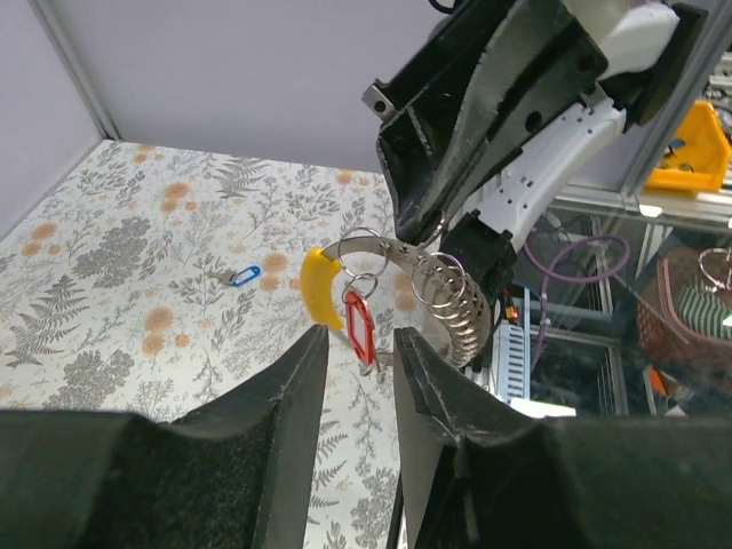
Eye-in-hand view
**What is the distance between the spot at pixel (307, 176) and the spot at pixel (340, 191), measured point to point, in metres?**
0.076

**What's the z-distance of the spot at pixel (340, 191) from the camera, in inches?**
31.1

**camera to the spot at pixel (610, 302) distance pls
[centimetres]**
93.1

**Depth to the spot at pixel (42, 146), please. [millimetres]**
801

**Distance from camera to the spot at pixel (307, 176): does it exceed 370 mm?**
Yep.

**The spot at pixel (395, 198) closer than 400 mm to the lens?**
Yep.

